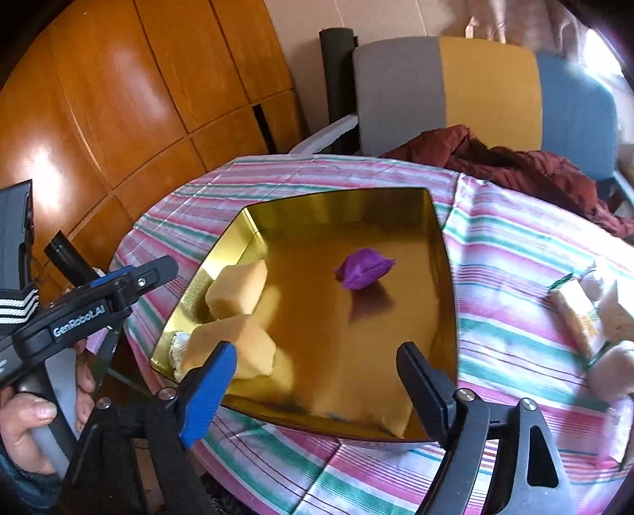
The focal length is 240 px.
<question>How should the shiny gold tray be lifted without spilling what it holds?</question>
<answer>Grip it firmly by the rim and keep it level as you lift.</answer>
<question>Report the point-to-point distance between the gold metal tray seen at column 445, row 277 and the purple pouch seen at column 363, row 269. Answer in millimetres. Return JSON.</question>
<answer>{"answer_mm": 80}</answer>
<question>Roughly how much farther back than the spot at pixel column 497, row 241 is the spot at pixel column 157, row 219? Answer in millimetres. Return JSON.</question>
<answer>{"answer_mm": 384}</answer>
<question>which one closer to camera, the purple pouch seen at column 363, row 269 or the gold metal tray seen at column 445, row 277? Return JSON.</question>
<answer>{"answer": "gold metal tray"}</answer>
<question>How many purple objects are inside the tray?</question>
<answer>There is one purple object inside the tray.</answer>
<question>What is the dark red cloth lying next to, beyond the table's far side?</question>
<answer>The chair with coloured panels</answer>
<question>Tell me which of the white plastic wad seen at column 178, row 344 and the spot at pixel column 461, row 219 sits nearer to the lens. Return JSON.</question>
<answer>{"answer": "white plastic wad seen at column 178, row 344"}</answer>
